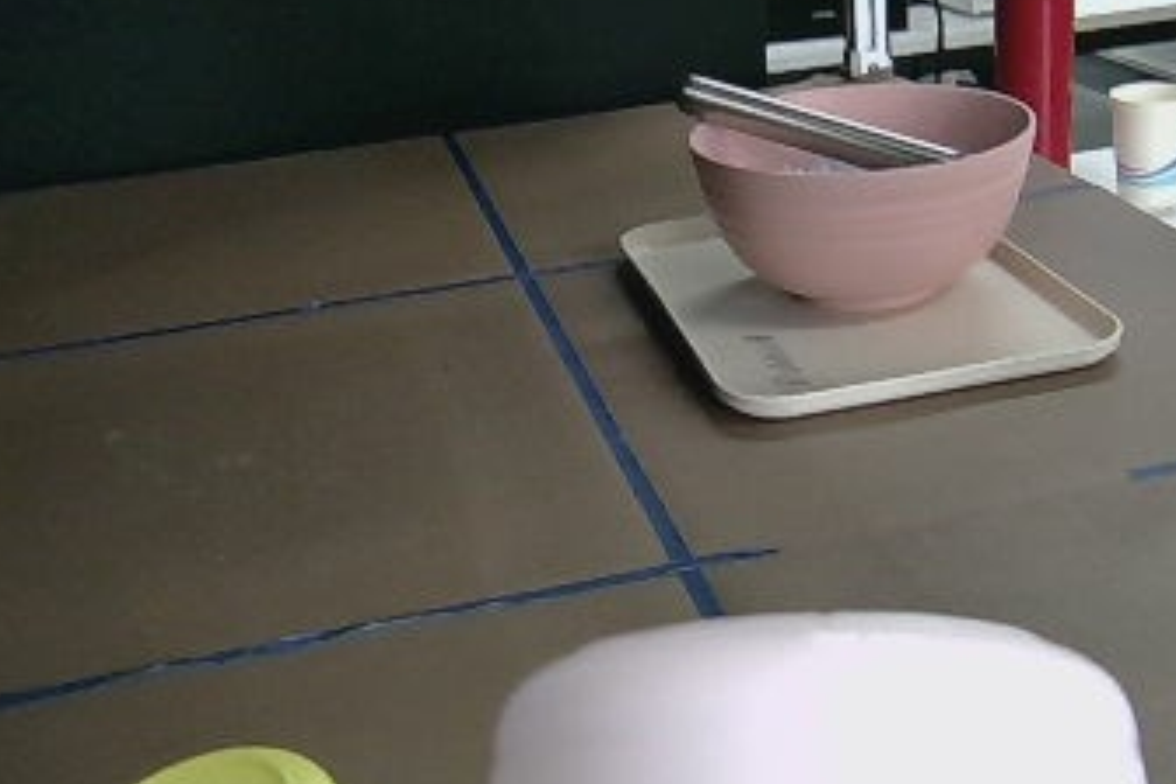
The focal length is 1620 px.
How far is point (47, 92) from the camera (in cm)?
130.8
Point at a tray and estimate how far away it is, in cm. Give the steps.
Pixel: (778, 355)
Edge pixels: (667, 313), (1114, 349)
Size in pixels = √((1114 - 667)² + (349 - 313)²) = 448 px
Physical size ≈ 25.8 cm
Depth = focal length · physical size / size in pixels = 1620 · 25.8 / 448 = 93.3 cm
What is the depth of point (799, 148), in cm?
93.2
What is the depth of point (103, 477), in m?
0.804
